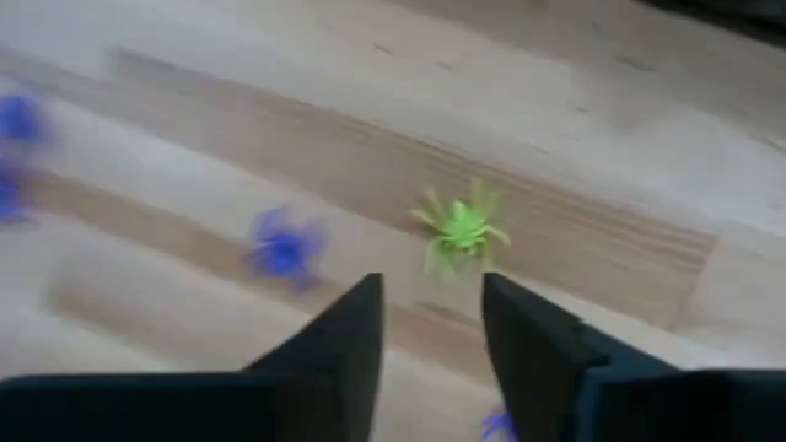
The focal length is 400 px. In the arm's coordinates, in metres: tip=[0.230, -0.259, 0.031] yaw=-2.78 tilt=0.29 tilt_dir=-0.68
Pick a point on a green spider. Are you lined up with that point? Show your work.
Green spider: at (459, 222)
Going straight down, the gripper lands at: (444, 261)
Offset right in the picture ≈ 0.004 m
Offset up in the picture ≈ 0.014 m
Picture right, in the arm's axes = (cos(yaw), sin(yaw)) = (cos(-2.78), sin(-2.78)) = (-0.935, -0.354)
Picture up, in the arm's axes = (-sin(yaw), cos(yaw)) = (0.354, -0.935)
Move = offset right · picture right + offset up · picture up = 0.004 · (-0.935, -0.354) + 0.014 · (0.354, -0.935) = (0.001, -0.015) m
Goal = tip + move = (0.230, -0.259) + (0.001, -0.015) = (0.231, -0.274) m
Length of the move = √(0.001² + (-0.015)²) = 0.015 m
Lined up (within 0.02 m)? 0.015 < 0.02, so yes
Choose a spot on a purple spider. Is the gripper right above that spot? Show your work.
Purple spider: at (290, 244)
Going straight down, the gripper lands at: (444, 261)
Offset right in the picture ≈ -0.058 m
Offset up in the picture ≈ 0.004 m
Picture right, in the arm's axes = (cos(yaw), sin(yaw)) = (cos(-2.78), sin(-2.78)) = (-0.935, -0.354)
Picture up, in the arm's axes = (-sin(yaw), cos(yaw)) = (0.354, -0.935)
Move = offset right · picture right + offset up · picture up = -0.058 · (-0.935, -0.354) + 0.004 · (0.354, -0.935) = (0.056, 0.017) m
Goal = tip + move = (0.230, -0.259) + (0.056, 0.017) = (0.286, -0.242) m
Length of the move = √(0.056² + 0.017²) = 0.059 m
Lined up (within 0.02 m)? 0.059 ≥ 0.02, so no
